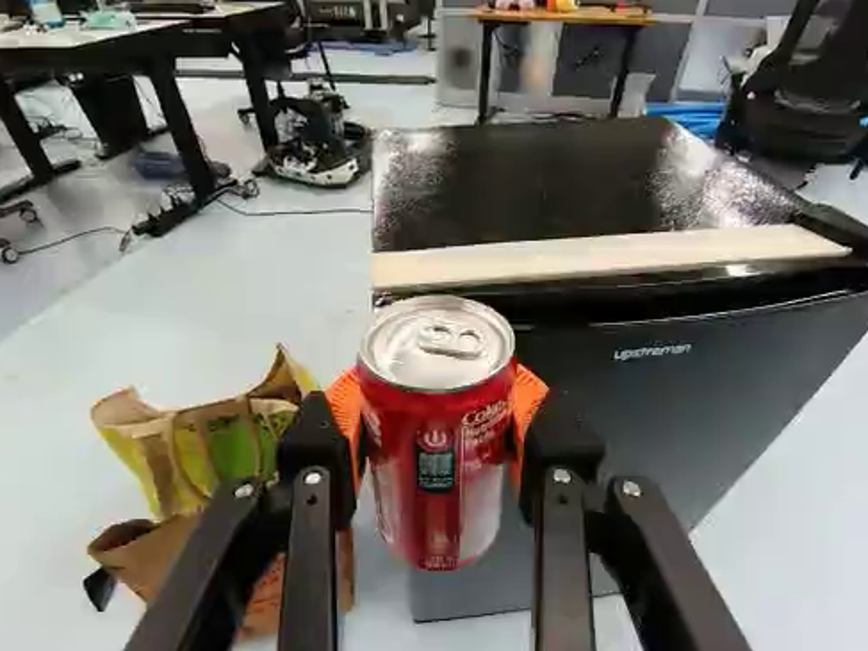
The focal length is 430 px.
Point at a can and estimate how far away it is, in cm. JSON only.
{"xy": [435, 357], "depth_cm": 15.2}
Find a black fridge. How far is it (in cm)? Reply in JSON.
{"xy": [688, 366], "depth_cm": 39.7}
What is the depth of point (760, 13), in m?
2.535
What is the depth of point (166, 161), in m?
2.447
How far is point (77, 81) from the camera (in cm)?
258.2
